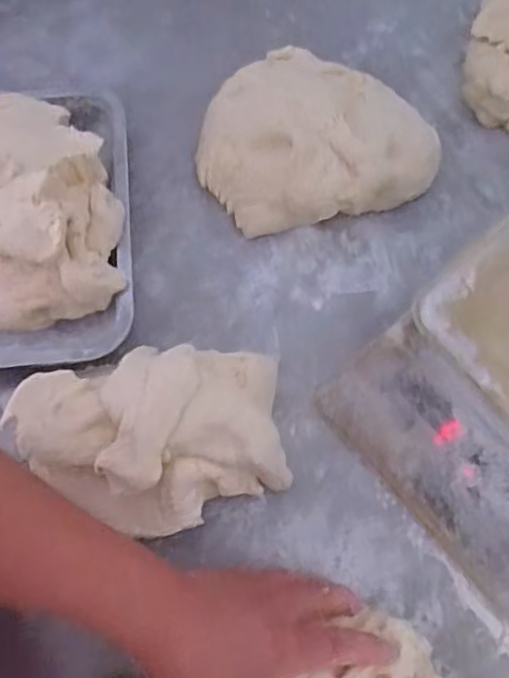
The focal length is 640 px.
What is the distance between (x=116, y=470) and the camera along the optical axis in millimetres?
424

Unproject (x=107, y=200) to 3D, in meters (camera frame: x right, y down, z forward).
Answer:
(-0.121, -0.116, 0.523)

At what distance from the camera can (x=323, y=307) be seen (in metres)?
0.56

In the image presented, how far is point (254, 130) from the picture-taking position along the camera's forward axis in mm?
546

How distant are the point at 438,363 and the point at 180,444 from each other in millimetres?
194

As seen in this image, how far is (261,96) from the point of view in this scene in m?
0.55

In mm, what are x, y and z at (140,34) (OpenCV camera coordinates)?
(-120, -323, 651)

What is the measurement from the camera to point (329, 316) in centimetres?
56.2

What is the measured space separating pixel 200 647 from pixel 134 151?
425mm

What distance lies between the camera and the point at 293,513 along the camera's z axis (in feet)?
1.69

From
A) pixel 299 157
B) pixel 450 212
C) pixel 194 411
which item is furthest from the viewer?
pixel 450 212

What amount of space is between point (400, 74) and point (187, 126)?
0.753 feet

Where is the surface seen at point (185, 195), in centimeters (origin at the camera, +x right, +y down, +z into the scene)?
(-6.4, -13.5, 58.4)

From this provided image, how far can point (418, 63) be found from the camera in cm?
63.9

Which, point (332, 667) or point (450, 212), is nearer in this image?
point (332, 667)

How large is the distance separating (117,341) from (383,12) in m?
0.46

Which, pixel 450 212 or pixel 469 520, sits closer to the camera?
pixel 469 520

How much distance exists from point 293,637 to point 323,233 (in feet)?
1.09

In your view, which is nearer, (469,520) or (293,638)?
(293,638)

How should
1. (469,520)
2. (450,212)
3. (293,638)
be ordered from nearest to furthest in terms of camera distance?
1. (293,638)
2. (469,520)
3. (450,212)

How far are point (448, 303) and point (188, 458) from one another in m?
0.22

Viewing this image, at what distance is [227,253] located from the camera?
577 millimetres

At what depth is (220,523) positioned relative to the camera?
0.51 metres
